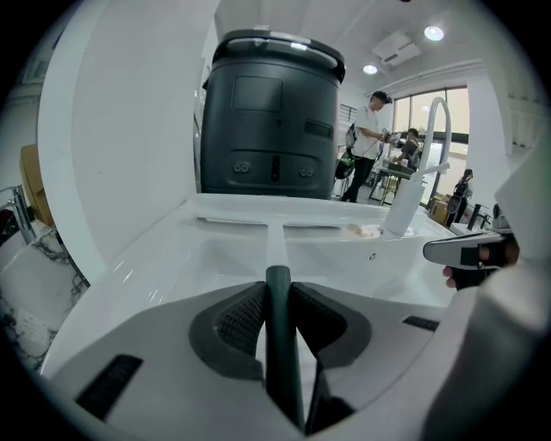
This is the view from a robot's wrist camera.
Camera distance of the spot at pixel (327,159)? 45.8 centimeters
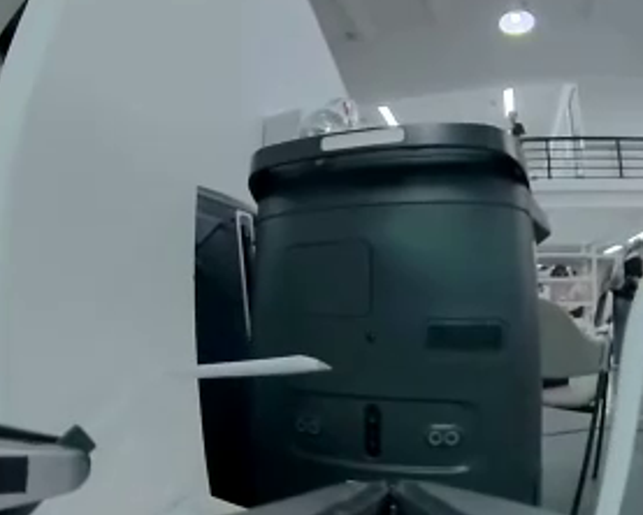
Camera distance of the spot at pixel (565,70)? 439.0 centimeters
